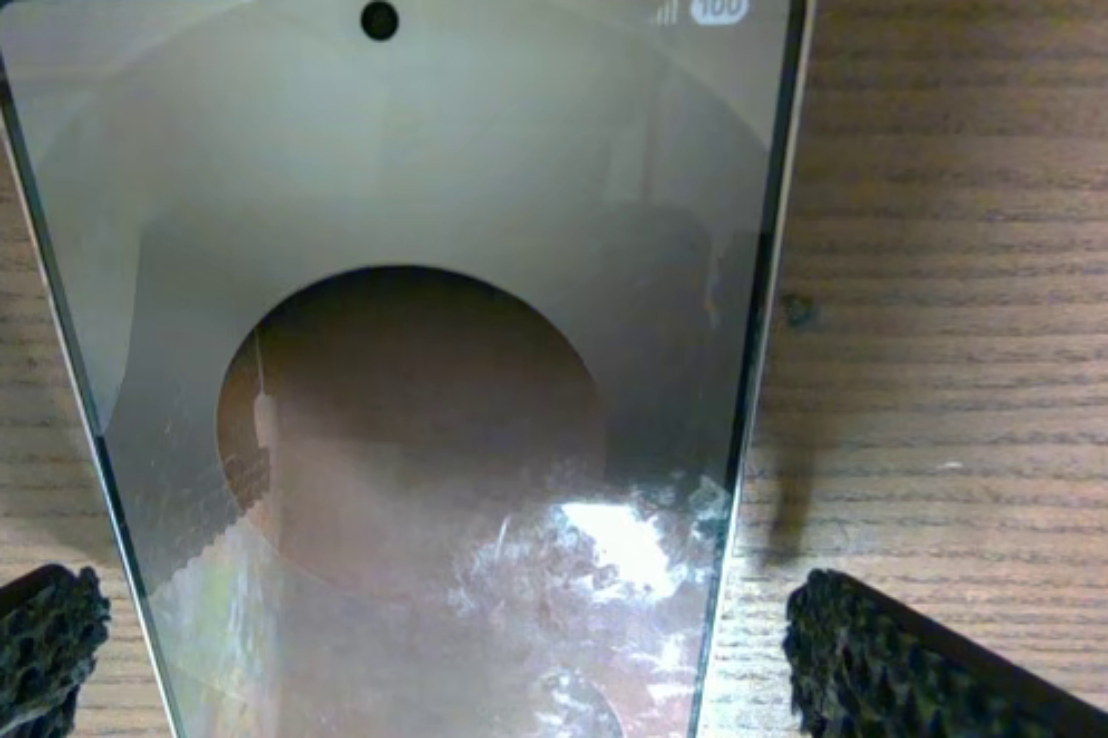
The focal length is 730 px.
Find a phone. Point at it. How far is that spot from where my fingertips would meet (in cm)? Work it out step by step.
Where the fingertips would meet: at (439, 611), depth ≈ 9.5 cm
Phone: at (404, 175), depth ≈ 7.6 cm
Ahead = object depth − fingertip depth = 7.6 − 9.5 = -1.9 cm
Right of the fingertips ≈ -0.4 cm
Down from the fingertips ≈ -5.3 cm
Straight-line distance = √(ahead² + right² + down²) = √((-1.9)² + (-0.4)² + (-5.3)²) = 5.6 cm
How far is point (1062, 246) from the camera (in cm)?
8.3
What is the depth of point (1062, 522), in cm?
9.8
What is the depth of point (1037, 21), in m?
0.073
